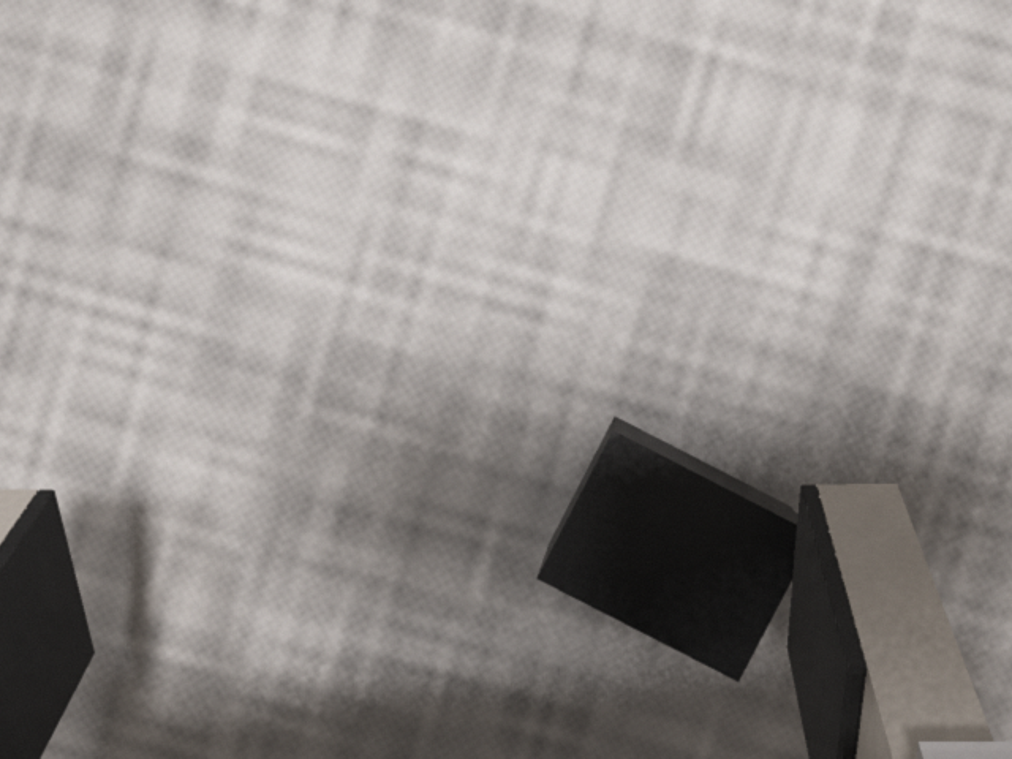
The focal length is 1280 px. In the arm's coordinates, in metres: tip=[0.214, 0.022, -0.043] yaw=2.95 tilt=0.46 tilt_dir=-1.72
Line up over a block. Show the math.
Block: at (674, 549)
Where the gripper would land: (468, 527)
Error right in the image ≈ 0.026 m
Error up in the image ≈ 0.001 m
Image right, in the arm's axes = (cos(yaw), sin(yaw)) = (cos(2.95), sin(2.95)) = (-0.982, 0.190)
Image up, in the arm's axes = (-sin(yaw), cos(yaw)) = (-0.190, -0.982)
Move = error right × image right + error up × image up = 0.026 × (-0.982, 0.190) + 0.001 × (-0.190, -0.982) = (-0.026, 0.004) m
New position = tip + move = (0.214, 0.022) + (-0.026, 0.004) = (0.188, 0.026) m
Length of the move = √((-0.026)² + 0.004²) = 0.026 m
Lined up to begin with (within 0.02 m)? 0.026 ≥ 0.02, so no
